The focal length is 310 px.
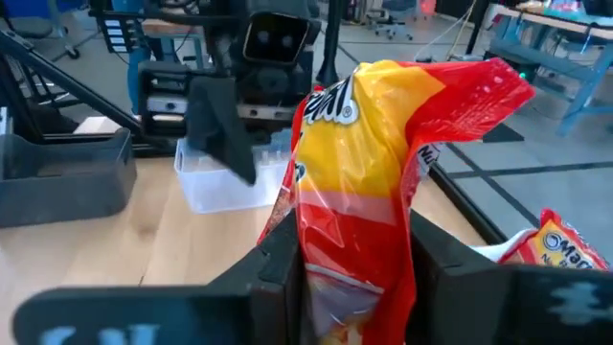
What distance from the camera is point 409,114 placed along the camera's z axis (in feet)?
0.257

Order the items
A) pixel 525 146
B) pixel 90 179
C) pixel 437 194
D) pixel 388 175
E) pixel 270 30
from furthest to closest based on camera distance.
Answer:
pixel 525 146 > pixel 437 194 > pixel 90 179 > pixel 270 30 > pixel 388 175

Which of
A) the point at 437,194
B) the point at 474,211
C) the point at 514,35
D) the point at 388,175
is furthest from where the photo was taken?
the point at 514,35

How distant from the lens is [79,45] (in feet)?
11.540

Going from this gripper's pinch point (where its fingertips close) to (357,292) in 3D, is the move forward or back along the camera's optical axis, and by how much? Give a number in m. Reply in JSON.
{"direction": "back", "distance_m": 0.032}

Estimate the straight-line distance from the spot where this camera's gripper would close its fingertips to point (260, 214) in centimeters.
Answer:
38.5

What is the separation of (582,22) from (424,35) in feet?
8.480

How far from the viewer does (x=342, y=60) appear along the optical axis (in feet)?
11.903

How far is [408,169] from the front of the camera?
77 millimetres

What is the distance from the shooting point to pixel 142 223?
453 millimetres

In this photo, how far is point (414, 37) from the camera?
15.369 feet

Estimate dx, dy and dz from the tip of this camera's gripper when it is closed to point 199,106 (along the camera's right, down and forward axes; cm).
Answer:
(-8.5, -6.4, 11.2)

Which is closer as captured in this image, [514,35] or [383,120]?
[383,120]

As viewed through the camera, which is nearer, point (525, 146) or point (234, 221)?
point (234, 221)

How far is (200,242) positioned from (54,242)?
0.634 ft

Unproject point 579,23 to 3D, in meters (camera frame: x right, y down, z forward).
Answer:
(2.066, -1.115, 2.338)

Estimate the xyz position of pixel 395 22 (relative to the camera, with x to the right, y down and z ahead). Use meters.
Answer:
(1.429, -2.376, 4.960)

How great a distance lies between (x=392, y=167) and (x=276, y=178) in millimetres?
407

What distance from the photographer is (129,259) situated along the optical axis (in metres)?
0.401

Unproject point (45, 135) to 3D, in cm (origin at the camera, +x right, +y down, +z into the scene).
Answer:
(-46.3, -6.5, 55.3)

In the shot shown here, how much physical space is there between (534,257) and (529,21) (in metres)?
3.581

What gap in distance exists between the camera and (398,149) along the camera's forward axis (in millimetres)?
76

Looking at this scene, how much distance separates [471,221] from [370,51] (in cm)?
399.4

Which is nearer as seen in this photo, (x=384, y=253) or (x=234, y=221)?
(x=384, y=253)

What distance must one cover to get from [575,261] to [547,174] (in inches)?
86.02

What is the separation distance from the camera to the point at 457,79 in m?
0.077

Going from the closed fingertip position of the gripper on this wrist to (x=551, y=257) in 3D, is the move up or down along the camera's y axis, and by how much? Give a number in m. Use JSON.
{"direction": "down", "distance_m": 0.072}
